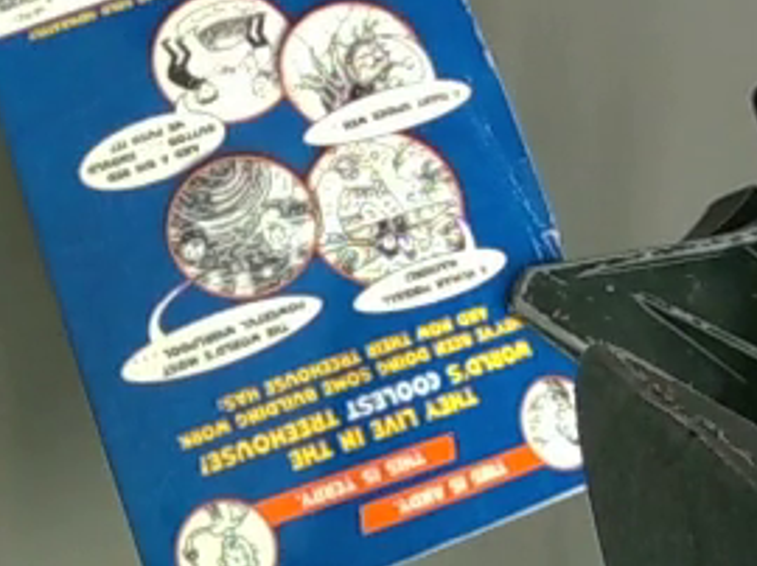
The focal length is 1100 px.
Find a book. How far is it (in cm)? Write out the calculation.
Pixel: (276, 172)
Edges: (58, 296), (525, 147)
Span in pixels = sqrt((525 - 58)^2 + (296 - 147)^2) = 490 px
Physical span ≈ 12.7 cm
Depth = focal length * physical span / span in pixels = 1100 * 12.7 / 490 = 28.5 cm
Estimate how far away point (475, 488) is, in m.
0.26
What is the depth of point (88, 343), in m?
0.27
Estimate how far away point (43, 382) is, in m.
0.33
